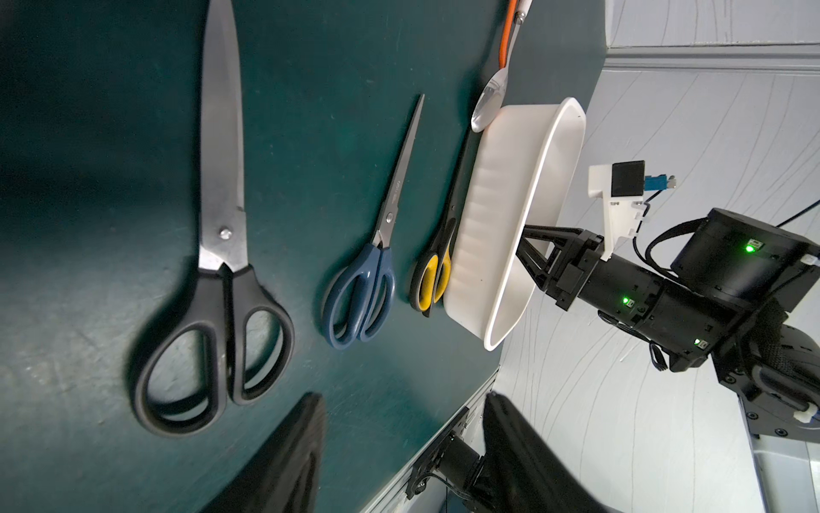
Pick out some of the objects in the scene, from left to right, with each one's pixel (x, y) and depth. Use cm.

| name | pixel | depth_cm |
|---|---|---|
| black-handled scissors | [227, 290] | 12.7 |
| blue-handled scissors | [371, 275] | 19.3 |
| yellow and black scissors | [429, 282] | 26.7 |
| metal spoon | [490, 100] | 24.5 |
| white plastic container | [527, 159] | 23.8 |

